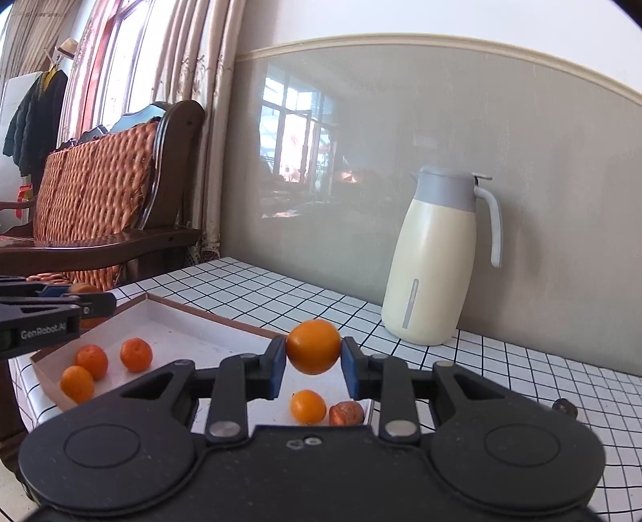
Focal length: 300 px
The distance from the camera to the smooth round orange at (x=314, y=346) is 14 cm.
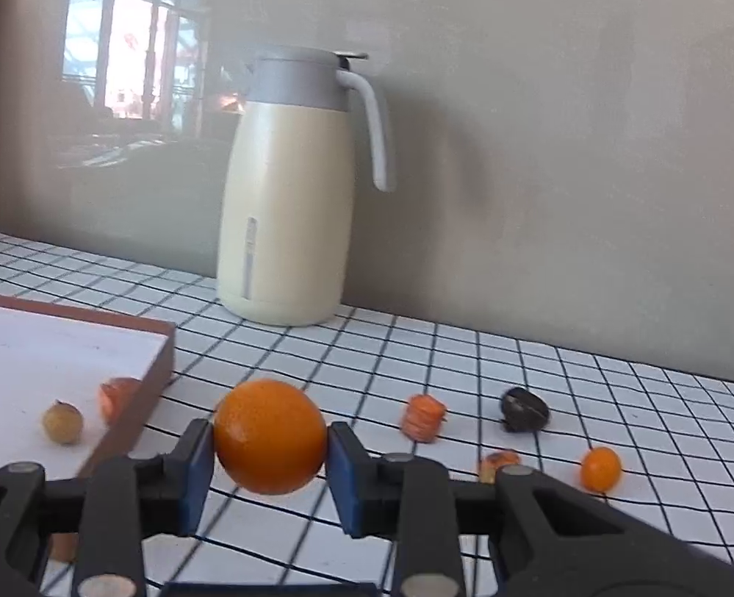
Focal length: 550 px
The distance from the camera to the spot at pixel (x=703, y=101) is 54 cm.
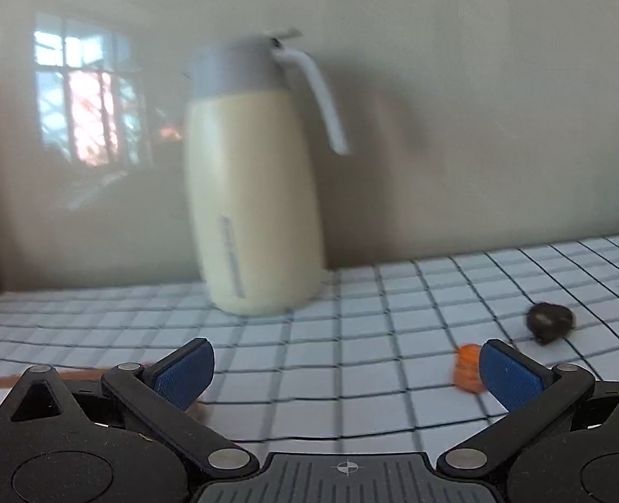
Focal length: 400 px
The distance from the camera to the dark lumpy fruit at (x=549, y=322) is 27 cm.
